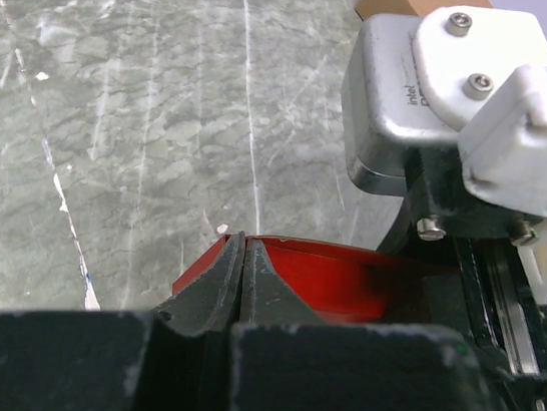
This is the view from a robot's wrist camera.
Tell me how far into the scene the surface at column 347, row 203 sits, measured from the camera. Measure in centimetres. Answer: 31.4
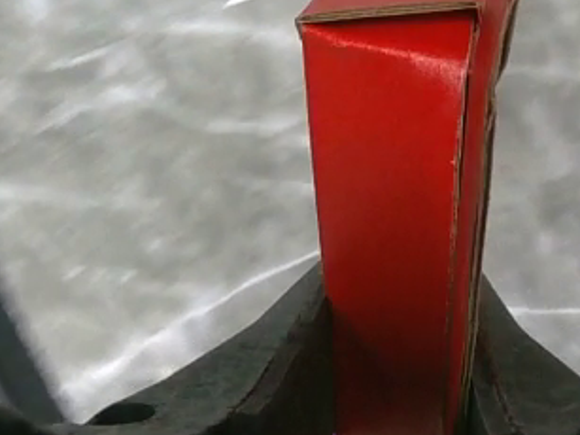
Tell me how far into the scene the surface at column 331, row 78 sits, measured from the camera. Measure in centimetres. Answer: 9.7
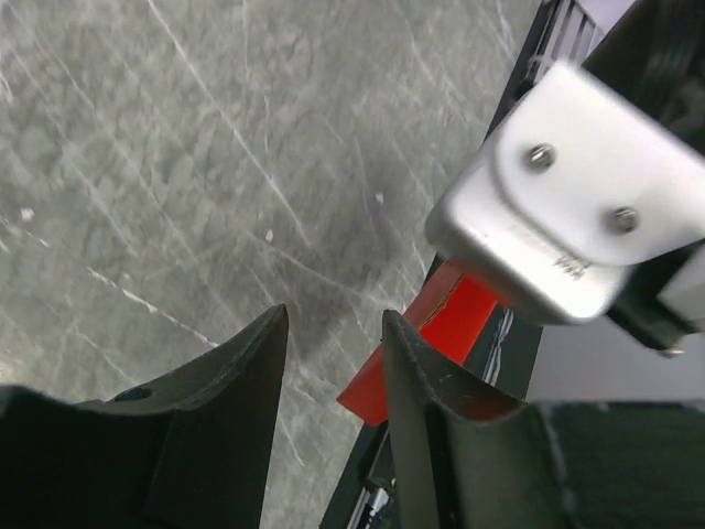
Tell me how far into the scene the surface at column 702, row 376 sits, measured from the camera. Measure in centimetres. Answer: 58.5
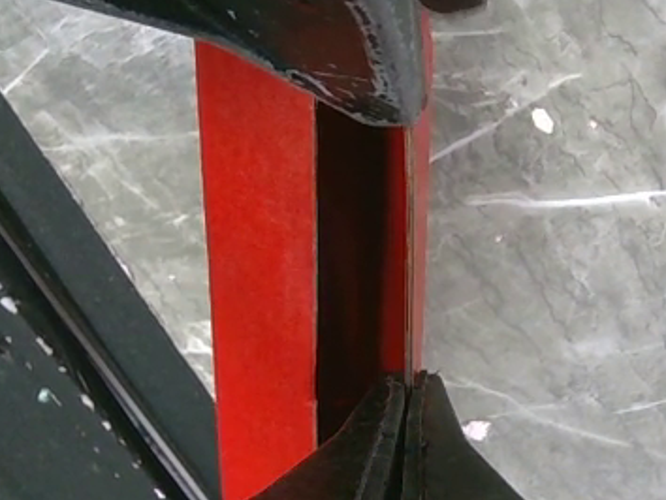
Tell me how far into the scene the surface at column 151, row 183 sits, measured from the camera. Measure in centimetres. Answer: 22.8
